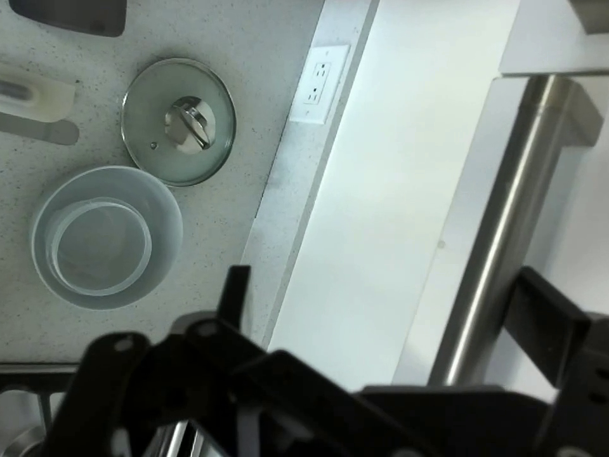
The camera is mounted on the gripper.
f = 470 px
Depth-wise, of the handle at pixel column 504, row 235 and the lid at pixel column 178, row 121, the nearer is the handle.
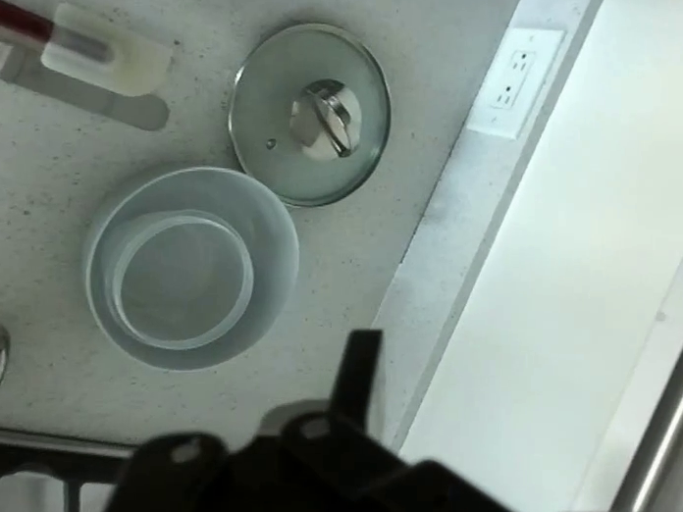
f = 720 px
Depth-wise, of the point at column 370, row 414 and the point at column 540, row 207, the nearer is the point at column 370, row 414.
